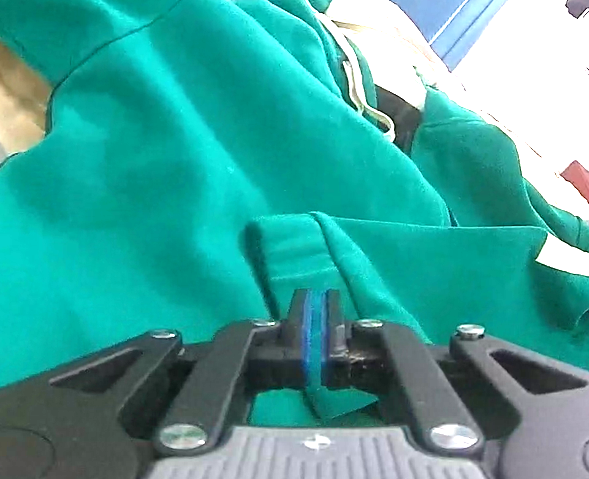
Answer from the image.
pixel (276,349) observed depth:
0.102 m
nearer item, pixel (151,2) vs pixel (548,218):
Pixel (151,2)
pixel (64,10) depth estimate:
0.172 m
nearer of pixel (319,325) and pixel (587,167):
Pixel (319,325)
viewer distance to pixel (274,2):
0.367 m
